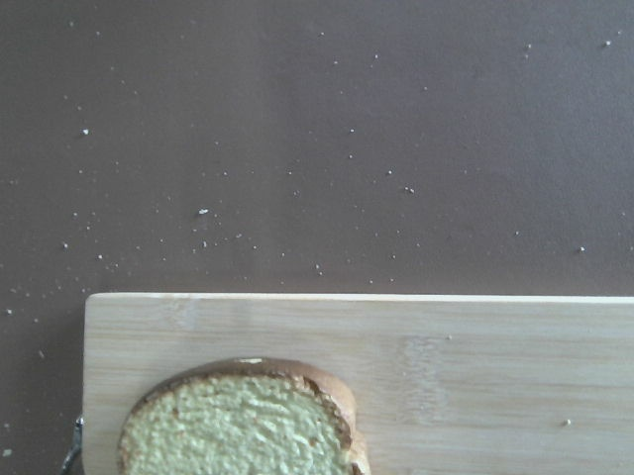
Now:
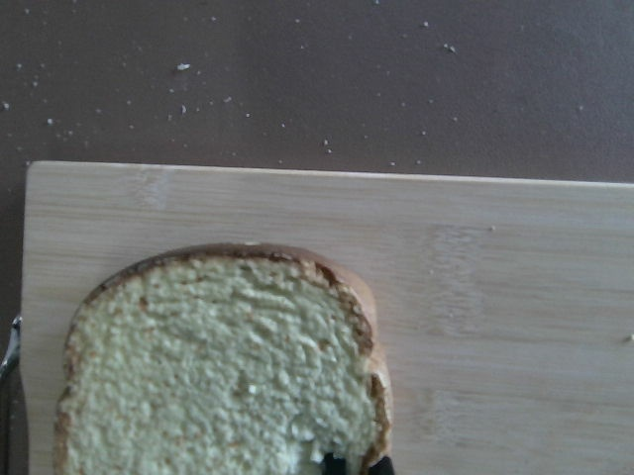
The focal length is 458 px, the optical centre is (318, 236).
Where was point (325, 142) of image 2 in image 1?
[317, 266]
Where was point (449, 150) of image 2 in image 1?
[415, 269]
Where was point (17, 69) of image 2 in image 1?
[73, 217]
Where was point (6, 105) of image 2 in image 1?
[65, 245]
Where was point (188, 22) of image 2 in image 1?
[207, 176]
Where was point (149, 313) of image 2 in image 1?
[179, 420]
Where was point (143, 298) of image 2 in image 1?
[175, 408]
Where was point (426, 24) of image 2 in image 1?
[390, 172]
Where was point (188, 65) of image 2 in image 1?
[207, 210]
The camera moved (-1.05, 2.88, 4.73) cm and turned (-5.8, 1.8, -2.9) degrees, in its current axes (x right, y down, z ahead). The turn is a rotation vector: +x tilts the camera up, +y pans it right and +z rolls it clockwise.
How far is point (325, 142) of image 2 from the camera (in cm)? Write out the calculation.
Match in image 1: (317, 266)
Lens distortion: small
Without the rotation = (317, 266) rotated by (5.8, -1.8, 2.9) degrees = (302, 219)
Shift in y = 219 - 142 = 77 px
Pixels from centre = 219 - 236 = -17 px
Depth = (focal length * move down - pixels from centre * move ahead) / shift = (458 * 2.88 - (-17) * 4.73) / 77 = (1319.04 - (-80.41)) / 77 = 1399.45 / 77 = 18.2 cm
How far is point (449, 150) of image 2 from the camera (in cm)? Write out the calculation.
Match in image 1: (415, 269)
Lens distortion: small
Without the rotation = (415, 269) rotated by (5.8, -1.8, 2.9) degrees = (399, 227)
Shift in y = 227 - 150 = 77 px
Pixels from centre = 227 - 236 = -9 px
Depth = (focal length * move down - pixels from centre * move ahead) / shift = (458 * 2.88 - (-9) * 4.73) / 77 = (1319.04 - (-42.57)) / 77 = 1361.61 / 77 = 17.7 cm
